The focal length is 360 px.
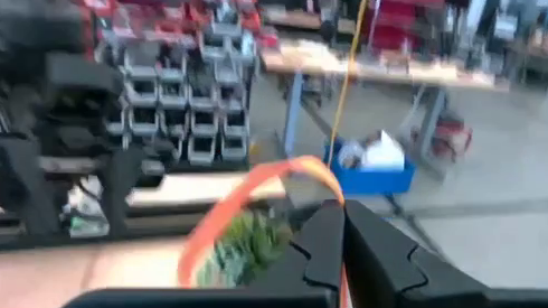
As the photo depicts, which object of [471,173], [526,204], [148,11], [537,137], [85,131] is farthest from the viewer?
[537,137]

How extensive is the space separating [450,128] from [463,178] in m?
0.49

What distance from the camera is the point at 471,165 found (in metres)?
2.89

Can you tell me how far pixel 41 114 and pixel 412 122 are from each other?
3.43 meters

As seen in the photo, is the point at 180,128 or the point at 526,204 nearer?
the point at 180,128

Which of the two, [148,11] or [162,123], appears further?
[162,123]

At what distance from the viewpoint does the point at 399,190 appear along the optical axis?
2367 mm

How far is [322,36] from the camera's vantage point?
344.2 centimetres

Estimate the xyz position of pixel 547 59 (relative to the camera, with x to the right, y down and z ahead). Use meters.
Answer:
(3.716, -1.279, 4.574)

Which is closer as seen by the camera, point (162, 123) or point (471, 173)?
point (162, 123)

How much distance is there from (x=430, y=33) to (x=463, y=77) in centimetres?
113.4

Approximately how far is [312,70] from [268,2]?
2.13m

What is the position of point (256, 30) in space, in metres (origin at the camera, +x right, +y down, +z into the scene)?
(-0.096, -0.715, 2.118)

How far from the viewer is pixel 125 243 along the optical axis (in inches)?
21.94

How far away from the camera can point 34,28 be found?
321mm

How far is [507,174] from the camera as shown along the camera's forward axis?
2.80m

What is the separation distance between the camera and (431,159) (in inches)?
109.62

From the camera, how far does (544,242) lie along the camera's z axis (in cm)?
202.4

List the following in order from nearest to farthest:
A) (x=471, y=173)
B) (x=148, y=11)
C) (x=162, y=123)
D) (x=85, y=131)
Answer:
1. (x=85, y=131)
2. (x=148, y=11)
3. (x=162, y=123)
4. (x=471, y=173)

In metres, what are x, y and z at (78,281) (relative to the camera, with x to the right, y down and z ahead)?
(-0.250, 0.164, 0.488)

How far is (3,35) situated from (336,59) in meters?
2.24

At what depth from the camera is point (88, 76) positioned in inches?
12.15

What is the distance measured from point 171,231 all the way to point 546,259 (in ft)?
7.17
